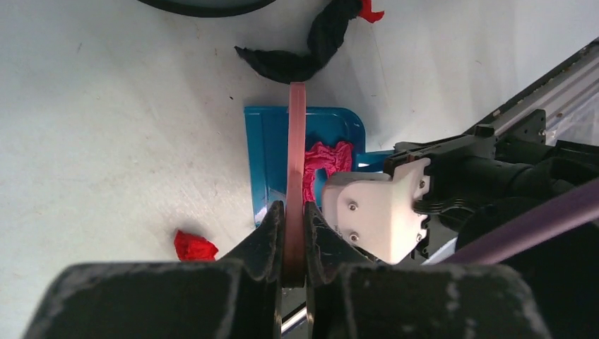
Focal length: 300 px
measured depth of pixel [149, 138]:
24.2 cm
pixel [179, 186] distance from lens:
26.3 cm
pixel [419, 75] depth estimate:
34.8 cm
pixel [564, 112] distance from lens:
50.0 cm
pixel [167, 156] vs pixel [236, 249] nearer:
pixel [236, 249]
